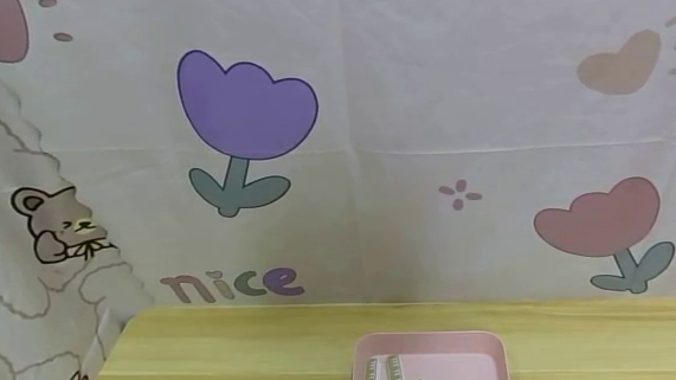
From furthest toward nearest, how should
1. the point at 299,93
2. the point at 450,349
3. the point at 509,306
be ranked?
1. the point at 509,306
2. the point at 450,349
3. the point at 299,93

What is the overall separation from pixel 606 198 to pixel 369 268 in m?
0.317

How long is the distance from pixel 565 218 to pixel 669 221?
0.437 ft

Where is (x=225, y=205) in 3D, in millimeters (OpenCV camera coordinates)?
(-137, 23, 682)

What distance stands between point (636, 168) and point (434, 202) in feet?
0.760

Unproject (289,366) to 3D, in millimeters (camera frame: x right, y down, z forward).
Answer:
(-64, 256, 703)

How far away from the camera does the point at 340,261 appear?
2.423 ft

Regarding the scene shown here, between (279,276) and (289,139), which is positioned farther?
(279,276)

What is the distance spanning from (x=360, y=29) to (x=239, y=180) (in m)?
0.241

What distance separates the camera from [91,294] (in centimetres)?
77.5

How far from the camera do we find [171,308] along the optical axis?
824 millimetres

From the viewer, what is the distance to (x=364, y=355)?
26.99 inches

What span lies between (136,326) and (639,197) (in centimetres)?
70.4

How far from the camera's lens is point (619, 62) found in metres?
0.524

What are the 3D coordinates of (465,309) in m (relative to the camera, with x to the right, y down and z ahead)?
(0.183, 0.191, 0.763)

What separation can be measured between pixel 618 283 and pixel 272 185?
0.495 meters

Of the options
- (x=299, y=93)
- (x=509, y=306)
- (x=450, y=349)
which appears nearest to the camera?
(x=299, y=93)

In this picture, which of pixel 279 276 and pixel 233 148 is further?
pixel 279 276

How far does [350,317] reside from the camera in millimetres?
776

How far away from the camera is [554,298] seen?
0.756 meters

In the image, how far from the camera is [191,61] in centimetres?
56.2

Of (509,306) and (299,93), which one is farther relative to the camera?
(509,306)

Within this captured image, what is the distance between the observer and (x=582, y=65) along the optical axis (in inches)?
20.70
